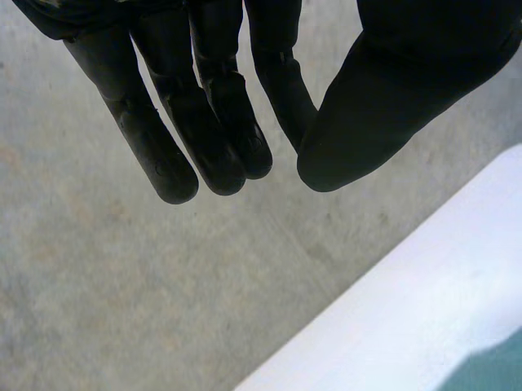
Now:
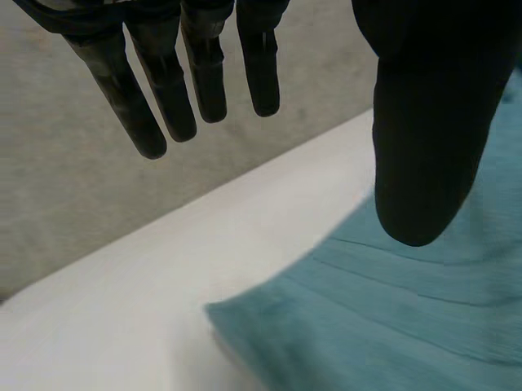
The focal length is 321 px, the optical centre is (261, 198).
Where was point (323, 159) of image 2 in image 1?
[433, 269]
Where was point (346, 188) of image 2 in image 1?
[494, 314]
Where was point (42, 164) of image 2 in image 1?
[127, 334]
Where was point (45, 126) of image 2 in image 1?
[127, 293]
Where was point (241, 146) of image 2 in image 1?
[326, 267]
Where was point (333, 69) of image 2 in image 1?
[404, 162]
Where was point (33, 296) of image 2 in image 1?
out of view
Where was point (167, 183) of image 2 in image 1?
[256, 328]
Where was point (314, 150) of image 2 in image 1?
[413, 256]
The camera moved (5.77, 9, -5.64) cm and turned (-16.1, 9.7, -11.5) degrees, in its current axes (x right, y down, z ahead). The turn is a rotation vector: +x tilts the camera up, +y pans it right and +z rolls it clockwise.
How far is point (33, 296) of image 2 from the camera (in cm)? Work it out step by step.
Match in image 1: out of view, so can't triangulate
Estimated depth ≈ 59.9 cm
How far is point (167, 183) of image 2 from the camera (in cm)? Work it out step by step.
Match in image 1: (256, 328)
Lens distortion: small
Without the rotation = (256, 328) rotated by (16.1, -9.7, 11.5) degrees = (187, 225)
Shift in y = 225 - 183 = 42 px
Pixels from centre = 225 - 198 = 27 px
Depth = (focal length · move down - pixels from centre · move ahead) / shift = (321 · 9 - 27 · (-5.64)) / 42 = (2889 - (-152.28)) / 42 = 3041.28 / 42 = 72.4 cm
